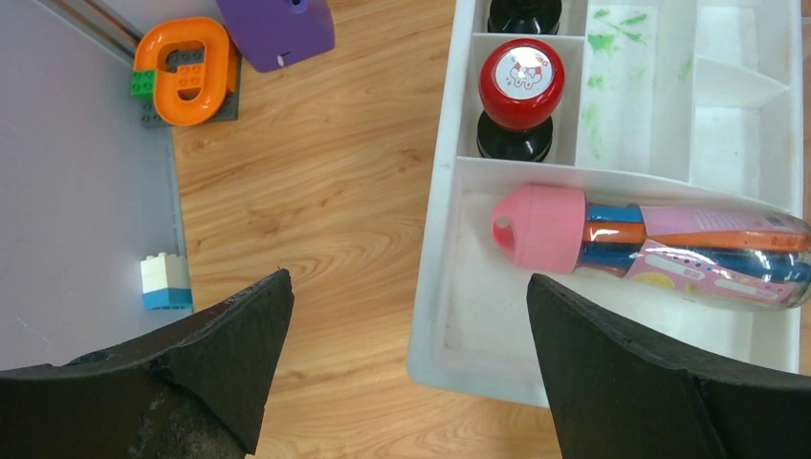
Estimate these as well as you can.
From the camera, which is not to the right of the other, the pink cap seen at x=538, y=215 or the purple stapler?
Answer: The purple stapler
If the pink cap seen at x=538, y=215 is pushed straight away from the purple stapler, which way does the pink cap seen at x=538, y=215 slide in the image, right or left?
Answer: Right
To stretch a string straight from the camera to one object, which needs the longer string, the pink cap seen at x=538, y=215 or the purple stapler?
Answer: The purple stapler
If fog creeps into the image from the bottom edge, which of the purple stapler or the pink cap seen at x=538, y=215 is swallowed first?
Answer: The pink cap
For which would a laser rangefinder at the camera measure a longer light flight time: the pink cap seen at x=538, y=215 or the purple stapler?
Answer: The purple stapler
